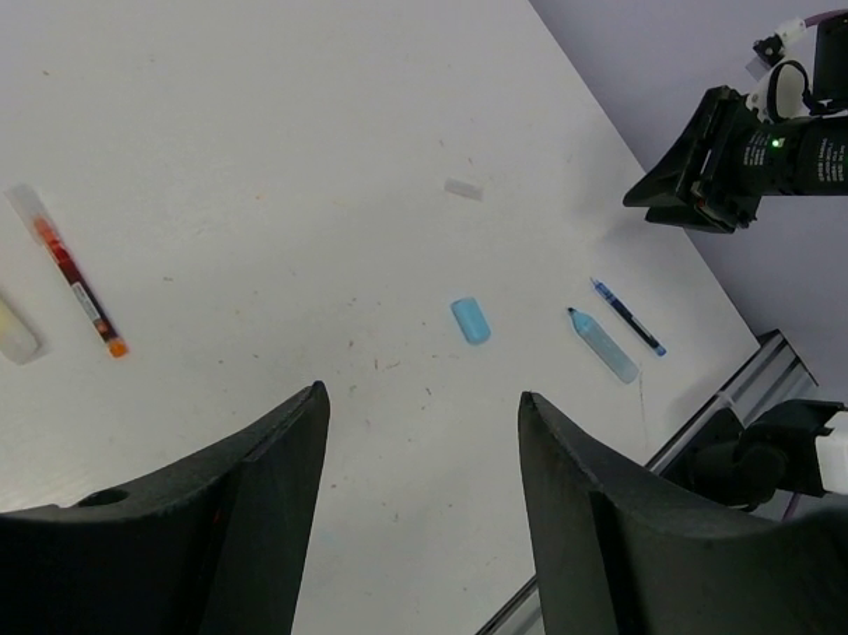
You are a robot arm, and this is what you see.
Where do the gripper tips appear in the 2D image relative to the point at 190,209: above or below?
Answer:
Below.
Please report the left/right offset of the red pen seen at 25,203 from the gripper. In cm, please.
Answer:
29.7cm to the left.
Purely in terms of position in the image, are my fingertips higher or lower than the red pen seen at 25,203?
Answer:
Lower.
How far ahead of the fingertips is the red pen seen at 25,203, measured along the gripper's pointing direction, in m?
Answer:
Approximately 0.234m.
